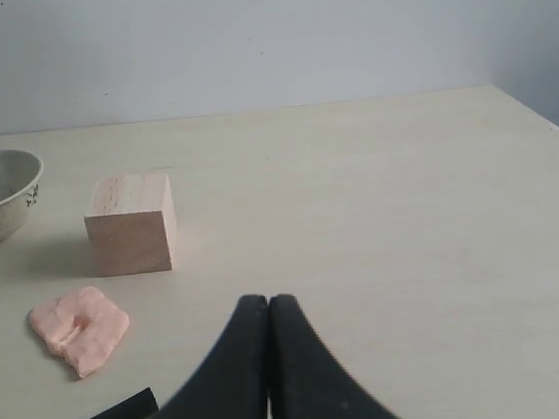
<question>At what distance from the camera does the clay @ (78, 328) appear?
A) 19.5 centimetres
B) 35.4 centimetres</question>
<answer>B</answer>
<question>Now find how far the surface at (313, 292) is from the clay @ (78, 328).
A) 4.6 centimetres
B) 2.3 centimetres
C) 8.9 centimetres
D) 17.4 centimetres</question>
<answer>D</answer>
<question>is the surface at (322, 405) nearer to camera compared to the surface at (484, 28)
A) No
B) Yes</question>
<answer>B</answer>
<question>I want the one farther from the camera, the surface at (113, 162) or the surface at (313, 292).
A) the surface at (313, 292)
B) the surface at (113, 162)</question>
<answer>B</answer>
